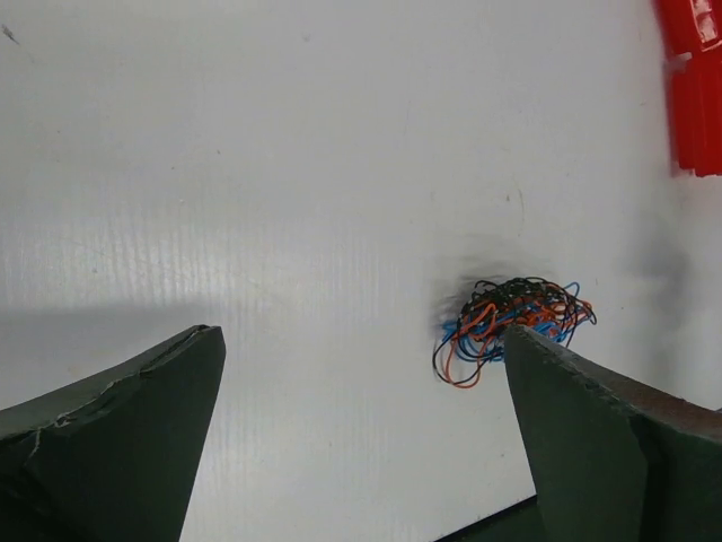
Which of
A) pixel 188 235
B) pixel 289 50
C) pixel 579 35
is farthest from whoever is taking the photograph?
pixel 579 35

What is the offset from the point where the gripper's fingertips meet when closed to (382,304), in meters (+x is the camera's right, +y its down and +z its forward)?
(0.013, 0.000, 0.152)

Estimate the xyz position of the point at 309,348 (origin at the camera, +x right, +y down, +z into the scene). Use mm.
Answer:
(-29, 44, 272)

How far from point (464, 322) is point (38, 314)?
0.242 m

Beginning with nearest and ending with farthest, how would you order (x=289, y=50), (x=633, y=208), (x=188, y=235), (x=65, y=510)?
(x=65, y=510), (x=188, y=235), (x=289, y=50), (x=633, y=208)

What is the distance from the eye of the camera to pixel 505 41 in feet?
1.209

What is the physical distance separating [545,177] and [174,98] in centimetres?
29.1

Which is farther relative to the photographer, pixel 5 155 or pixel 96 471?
pixel 5 155

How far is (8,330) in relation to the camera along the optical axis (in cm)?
19.6

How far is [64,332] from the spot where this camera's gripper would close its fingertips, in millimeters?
139

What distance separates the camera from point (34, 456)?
0.215ft

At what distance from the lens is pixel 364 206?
294 mm

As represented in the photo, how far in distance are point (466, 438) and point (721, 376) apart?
1.591 ft

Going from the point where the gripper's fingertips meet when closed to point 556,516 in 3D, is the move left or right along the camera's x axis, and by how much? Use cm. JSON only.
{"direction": "right", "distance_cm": 4.4}

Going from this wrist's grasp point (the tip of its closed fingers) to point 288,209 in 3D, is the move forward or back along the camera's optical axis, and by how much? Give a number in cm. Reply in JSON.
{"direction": "forward", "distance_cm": 11.7}

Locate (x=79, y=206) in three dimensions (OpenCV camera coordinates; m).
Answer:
(-0.122, -0.028, 0.211)

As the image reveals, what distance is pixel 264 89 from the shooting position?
259 mm

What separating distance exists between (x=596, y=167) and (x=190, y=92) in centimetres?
35.9

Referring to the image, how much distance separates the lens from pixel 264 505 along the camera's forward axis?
256 mm

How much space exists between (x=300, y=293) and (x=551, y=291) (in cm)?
20.3

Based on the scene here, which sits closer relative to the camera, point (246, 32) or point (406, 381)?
point (246, 32)

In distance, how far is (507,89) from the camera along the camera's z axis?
37.0 cm

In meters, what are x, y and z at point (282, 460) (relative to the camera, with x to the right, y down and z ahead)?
(-0.043, 0.103, 0.262)

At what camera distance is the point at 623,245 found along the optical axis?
46.6 cm

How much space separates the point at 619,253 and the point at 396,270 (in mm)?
275

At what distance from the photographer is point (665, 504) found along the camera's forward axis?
6.7 centimetres

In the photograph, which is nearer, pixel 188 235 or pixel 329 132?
pixel 188 235
